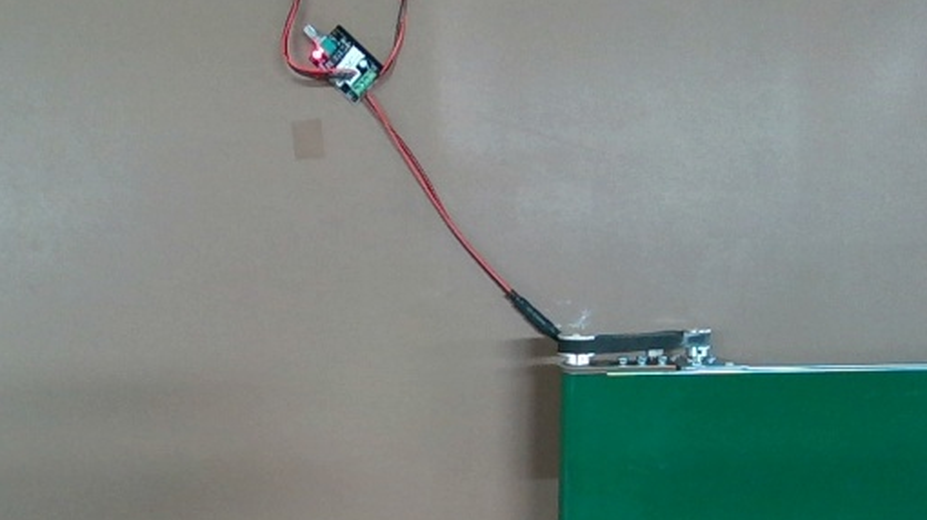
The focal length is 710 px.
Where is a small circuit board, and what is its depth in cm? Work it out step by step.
Position in the image: (335, 51)
Edges: (308, 25), (368, 86)
Size in pixels = √((368 - 308)² + (86 - 25)²) = 86 px
Actual size ≈ 6.5 cm
Depth = focal length · actual size / size in pixels = 710 · 6.5 / 86 = 53.7 cm
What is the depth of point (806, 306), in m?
0.563
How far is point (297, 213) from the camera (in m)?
0.557
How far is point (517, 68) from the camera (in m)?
0.541
